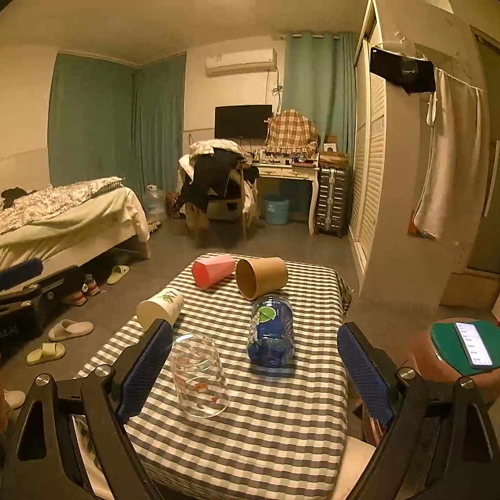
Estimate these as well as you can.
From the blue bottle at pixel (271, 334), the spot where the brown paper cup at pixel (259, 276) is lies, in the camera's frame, 1.5 cm to the left, 6.7 cm up and 15.0 cm forward.
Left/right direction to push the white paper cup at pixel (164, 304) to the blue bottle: right.
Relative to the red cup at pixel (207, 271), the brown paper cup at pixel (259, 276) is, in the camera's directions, 11.0 cm to the right, 0.7 cm down and 4.7 cm back.
